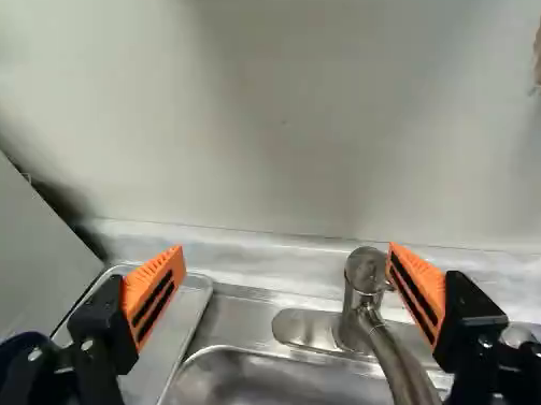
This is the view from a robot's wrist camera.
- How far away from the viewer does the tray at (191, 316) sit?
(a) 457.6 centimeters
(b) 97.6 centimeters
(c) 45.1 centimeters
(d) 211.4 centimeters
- c
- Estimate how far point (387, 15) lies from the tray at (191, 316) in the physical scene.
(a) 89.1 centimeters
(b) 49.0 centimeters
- b
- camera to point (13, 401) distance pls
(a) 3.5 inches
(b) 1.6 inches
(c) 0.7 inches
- a
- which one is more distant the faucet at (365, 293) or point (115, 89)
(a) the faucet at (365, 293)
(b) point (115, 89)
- b
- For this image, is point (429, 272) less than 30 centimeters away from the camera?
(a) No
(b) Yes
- b
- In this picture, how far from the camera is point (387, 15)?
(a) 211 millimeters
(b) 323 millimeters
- a
